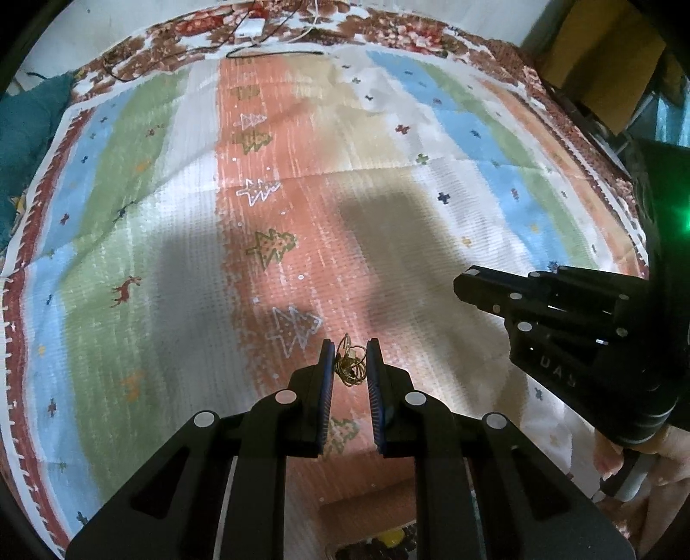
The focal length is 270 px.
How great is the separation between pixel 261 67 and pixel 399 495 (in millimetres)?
589

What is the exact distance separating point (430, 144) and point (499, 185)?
0.109 metres

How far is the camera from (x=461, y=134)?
326 millimetres

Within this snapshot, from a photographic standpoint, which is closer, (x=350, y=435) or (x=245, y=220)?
(x=350, y=435)

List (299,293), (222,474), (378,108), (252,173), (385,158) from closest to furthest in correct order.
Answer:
(222,474), (299,293), (252,173), (385,158), (378,108)

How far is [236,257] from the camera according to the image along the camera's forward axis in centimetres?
19.8

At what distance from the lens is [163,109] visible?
0.254 metres

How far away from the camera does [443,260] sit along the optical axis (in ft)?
0.774

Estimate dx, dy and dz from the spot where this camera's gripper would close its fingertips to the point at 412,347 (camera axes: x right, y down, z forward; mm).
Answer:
(49, 14, 68)

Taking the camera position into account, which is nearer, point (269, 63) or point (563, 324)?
point (563, 324)

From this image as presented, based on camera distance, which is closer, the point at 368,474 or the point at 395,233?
the point at 368,474

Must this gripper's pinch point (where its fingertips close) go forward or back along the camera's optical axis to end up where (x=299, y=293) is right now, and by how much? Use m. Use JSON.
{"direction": "forward", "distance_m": 0.067}

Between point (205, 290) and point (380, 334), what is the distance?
0.139m

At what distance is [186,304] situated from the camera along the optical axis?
0.176 m

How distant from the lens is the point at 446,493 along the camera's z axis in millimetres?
39

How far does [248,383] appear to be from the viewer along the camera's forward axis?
0.164 metres

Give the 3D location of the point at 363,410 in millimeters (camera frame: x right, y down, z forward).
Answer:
(9, 89, 172)

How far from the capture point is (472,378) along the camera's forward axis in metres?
0.195

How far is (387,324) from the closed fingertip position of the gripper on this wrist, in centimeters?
7.7

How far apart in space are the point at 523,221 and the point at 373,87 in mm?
315

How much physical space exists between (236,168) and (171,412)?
0.226m

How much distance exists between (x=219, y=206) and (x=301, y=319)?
5.08 inches

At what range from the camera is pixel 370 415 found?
0.561 ft

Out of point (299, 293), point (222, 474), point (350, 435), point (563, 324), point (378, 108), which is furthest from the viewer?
point (378, 108)

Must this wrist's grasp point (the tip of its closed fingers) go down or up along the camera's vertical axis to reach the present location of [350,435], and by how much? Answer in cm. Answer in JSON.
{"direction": "down", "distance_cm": 7.0}

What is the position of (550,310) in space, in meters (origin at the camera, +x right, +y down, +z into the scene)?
(0.094, 0.012, 0.098)

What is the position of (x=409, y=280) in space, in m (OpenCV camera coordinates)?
(0.050, -0.003, 0.220)
